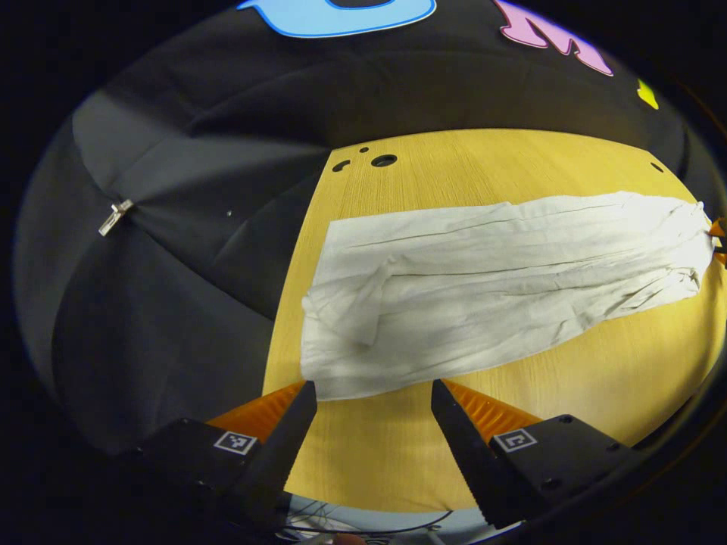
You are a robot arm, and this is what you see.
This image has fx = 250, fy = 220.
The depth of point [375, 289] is 25 centimetres.
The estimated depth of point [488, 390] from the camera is 16 centimetres.
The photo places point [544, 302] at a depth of 18 centimetres.
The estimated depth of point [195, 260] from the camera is 49 centimetres.
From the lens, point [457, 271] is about 24 centimetres away.
